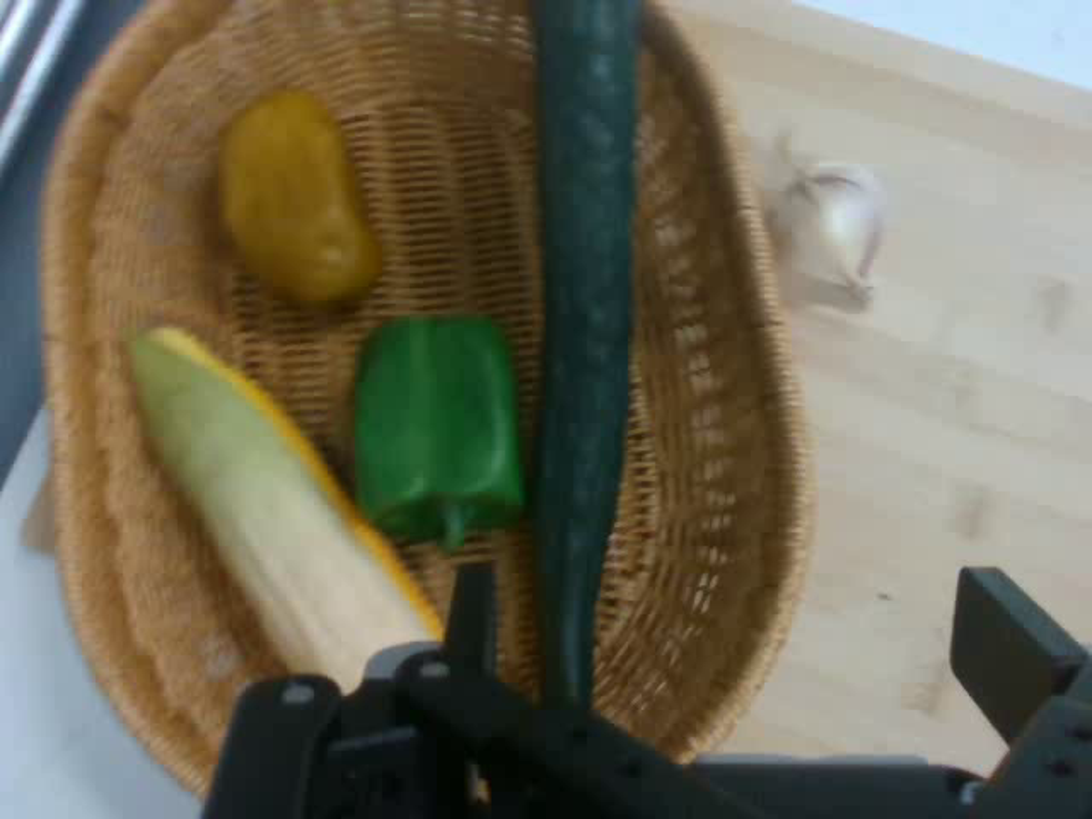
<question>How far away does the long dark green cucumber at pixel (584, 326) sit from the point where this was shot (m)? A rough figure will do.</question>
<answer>0.35 meters</answer>
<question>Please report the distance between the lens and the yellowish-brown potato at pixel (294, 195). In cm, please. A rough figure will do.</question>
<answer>40 centimeters</answer>
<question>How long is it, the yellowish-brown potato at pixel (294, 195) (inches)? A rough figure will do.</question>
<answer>3 inches</answer>
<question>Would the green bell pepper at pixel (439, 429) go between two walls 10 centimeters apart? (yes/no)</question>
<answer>yes</answer>
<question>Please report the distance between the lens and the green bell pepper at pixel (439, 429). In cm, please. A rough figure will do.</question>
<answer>37 centimeters</answer>
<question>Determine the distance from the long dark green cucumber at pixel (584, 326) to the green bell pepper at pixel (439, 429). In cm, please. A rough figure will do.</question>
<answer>6 centimeters</answer>
